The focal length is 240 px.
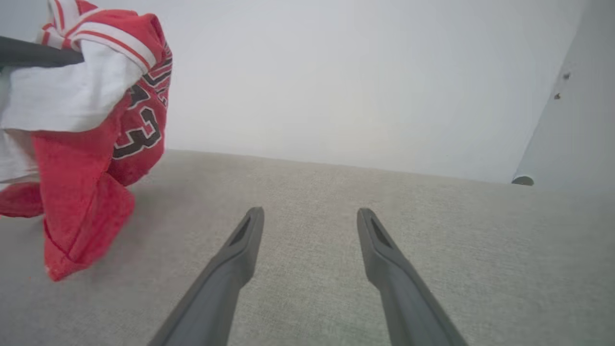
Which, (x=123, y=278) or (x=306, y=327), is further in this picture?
(x=123, y=278)

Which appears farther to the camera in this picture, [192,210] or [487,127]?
[487,127]

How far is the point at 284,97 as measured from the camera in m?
0.561

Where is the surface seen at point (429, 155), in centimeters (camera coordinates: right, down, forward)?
(27.1, -3.9, 52.4)

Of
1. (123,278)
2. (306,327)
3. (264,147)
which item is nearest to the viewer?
(306,327)

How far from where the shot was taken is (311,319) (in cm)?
17.5

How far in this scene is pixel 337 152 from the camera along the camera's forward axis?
1.928 feet

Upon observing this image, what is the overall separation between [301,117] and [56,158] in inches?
17.74

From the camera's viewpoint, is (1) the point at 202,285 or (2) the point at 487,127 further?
(2) the point at 487,127

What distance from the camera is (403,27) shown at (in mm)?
430

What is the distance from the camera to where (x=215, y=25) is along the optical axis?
52.6 cm

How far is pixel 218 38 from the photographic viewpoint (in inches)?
21.22

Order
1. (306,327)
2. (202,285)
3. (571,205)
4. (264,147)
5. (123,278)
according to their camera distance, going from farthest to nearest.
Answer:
(264,147) → (571,205) → (123,278) → (306,327) → (202,285)

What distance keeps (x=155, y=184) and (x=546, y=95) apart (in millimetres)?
684

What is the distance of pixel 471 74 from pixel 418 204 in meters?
0.316

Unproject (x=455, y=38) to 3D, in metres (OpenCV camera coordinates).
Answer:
(0.265, -0.238, 0.414)

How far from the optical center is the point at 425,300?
66 millimetres

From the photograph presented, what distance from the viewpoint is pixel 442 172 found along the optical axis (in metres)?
0.532

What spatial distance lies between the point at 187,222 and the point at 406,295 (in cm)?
27.0

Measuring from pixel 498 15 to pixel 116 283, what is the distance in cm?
63.4

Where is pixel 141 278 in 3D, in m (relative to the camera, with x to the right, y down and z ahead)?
(-0.150, 0.097, 0.215)

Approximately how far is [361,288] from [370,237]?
0.126 meters

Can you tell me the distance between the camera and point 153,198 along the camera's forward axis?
1.096 ft
